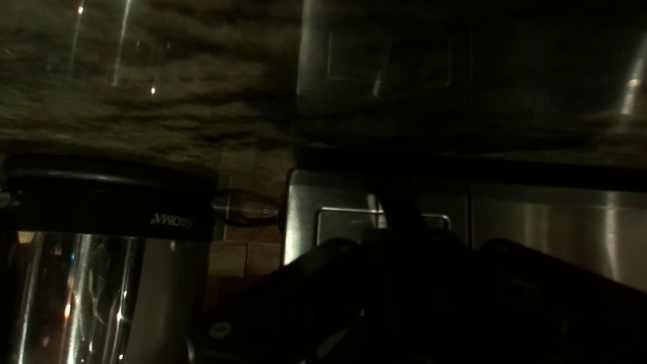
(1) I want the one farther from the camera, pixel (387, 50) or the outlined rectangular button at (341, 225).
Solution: The outlined rectangular button at (341, 225).
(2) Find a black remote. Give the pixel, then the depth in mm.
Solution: No black remote visible.
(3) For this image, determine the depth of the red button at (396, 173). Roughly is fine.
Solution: Not found.
